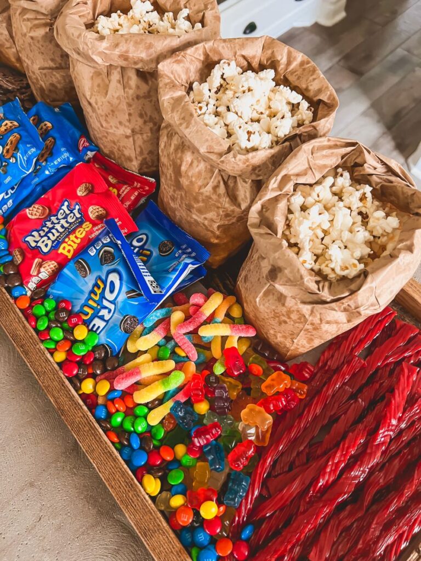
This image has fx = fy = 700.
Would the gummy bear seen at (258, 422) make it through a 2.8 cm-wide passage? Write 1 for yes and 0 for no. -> 1
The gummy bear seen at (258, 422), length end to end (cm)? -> About 3.1 cm, I think.
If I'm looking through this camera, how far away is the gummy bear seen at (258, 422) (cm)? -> That's 48.4 cm.
